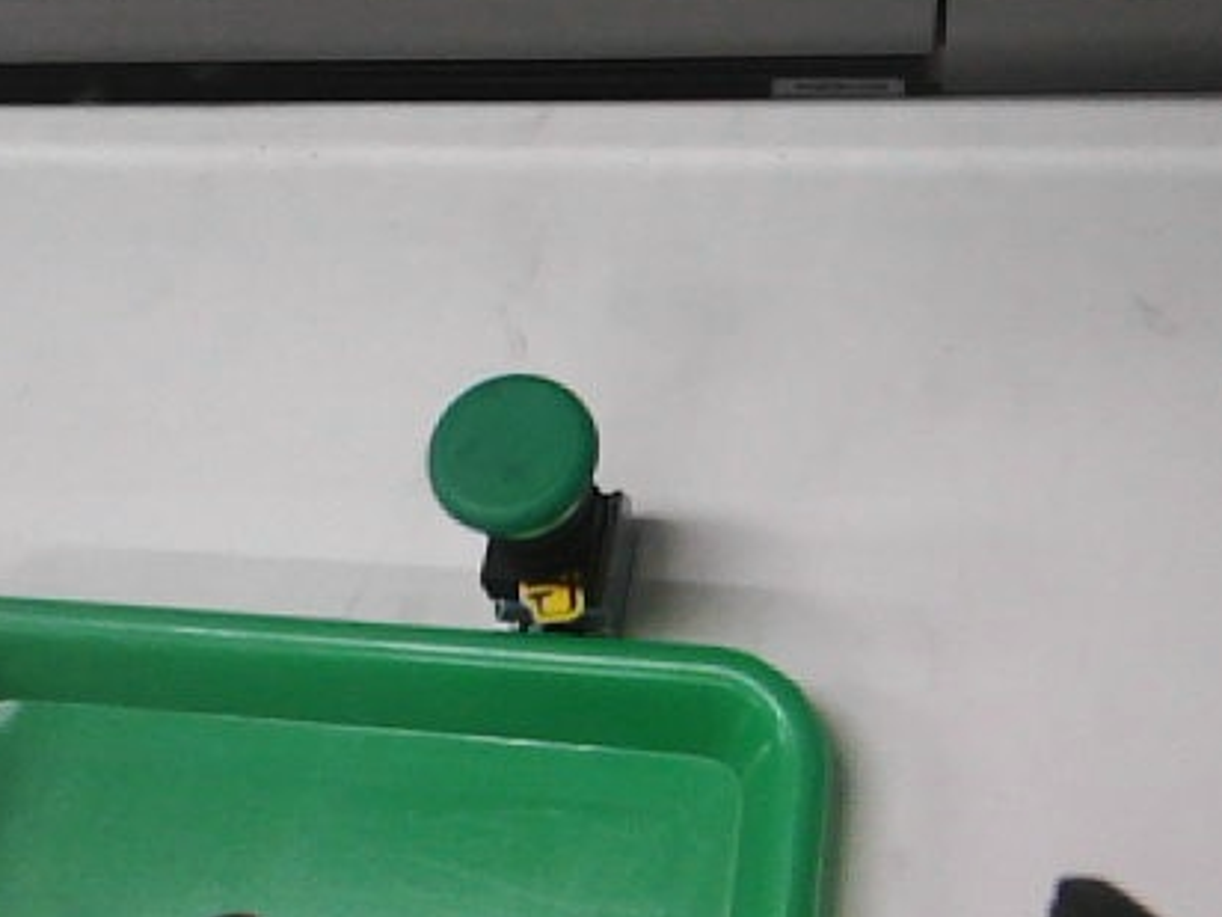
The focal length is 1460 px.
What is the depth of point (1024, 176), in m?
0.416
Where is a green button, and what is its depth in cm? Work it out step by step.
Position in the image: (514, 449)
Edges: (428, 455), (594, 455)
Span in the image = 594 − 428 = 166 px
True span ≈ 3.6 cm
Depth = focal length × true span ÷ span in the image = 1460 × 3.6 ÷ 166 = 31.7 cm
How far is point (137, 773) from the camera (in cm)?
38.0
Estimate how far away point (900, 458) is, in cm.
38.7
